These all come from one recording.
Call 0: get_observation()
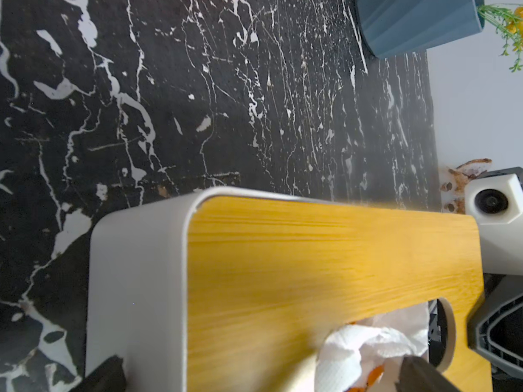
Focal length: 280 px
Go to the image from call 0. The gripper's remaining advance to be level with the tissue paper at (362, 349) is 0.022 m.
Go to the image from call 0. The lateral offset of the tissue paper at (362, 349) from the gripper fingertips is 0.041 m to the right.
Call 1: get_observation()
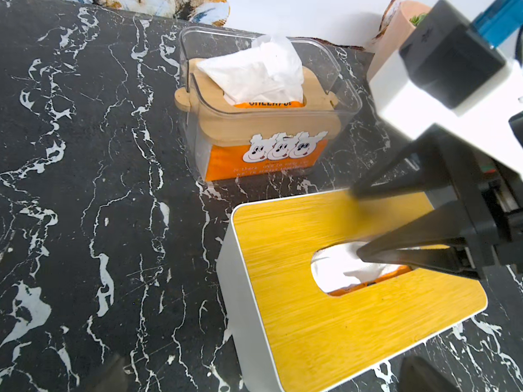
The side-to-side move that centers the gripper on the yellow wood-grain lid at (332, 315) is 0.044 m to the right.
